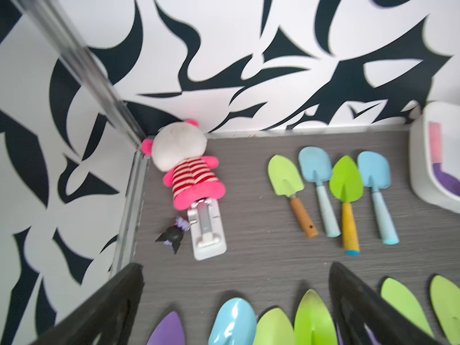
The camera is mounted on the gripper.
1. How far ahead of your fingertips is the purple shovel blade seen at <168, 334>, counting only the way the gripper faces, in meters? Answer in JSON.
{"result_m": 0.112}
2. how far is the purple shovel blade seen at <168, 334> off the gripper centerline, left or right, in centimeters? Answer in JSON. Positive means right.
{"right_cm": -10.8}
